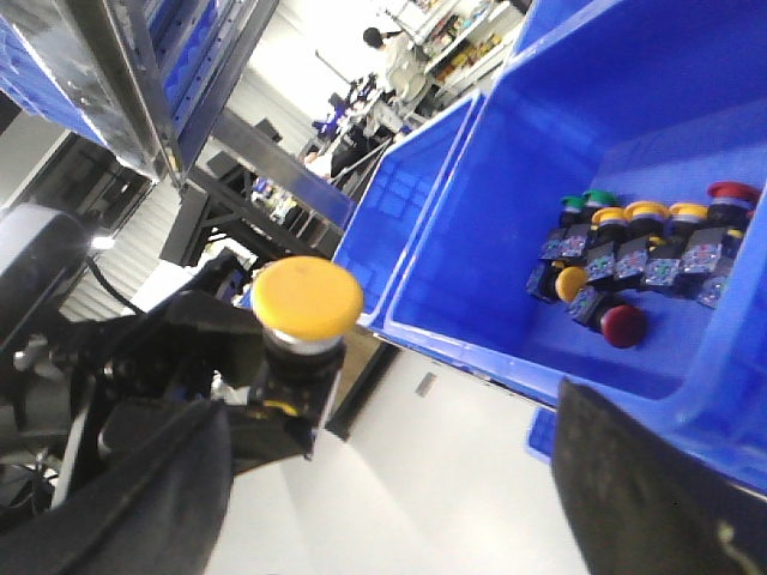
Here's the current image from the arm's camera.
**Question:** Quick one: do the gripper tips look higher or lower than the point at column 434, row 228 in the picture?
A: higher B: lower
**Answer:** B

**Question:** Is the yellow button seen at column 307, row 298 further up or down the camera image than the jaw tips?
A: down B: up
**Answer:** B

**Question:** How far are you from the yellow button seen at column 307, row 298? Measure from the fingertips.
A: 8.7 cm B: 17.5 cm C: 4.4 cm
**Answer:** A

